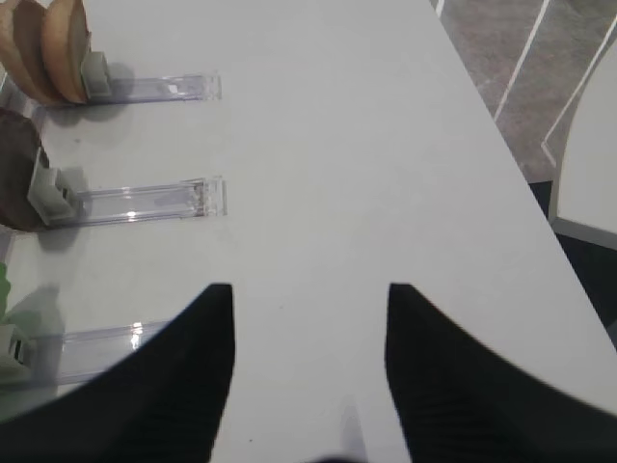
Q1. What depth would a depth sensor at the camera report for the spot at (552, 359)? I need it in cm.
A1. Looks like 31.4 centimeters.

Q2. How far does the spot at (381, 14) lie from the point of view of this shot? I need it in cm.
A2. Depth: 55.9 centimeters.

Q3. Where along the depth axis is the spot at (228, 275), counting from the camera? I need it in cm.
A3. Close to 33.2 centimeters.

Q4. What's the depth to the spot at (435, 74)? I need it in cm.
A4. It's roughly 50.2 centimeters from the lens.

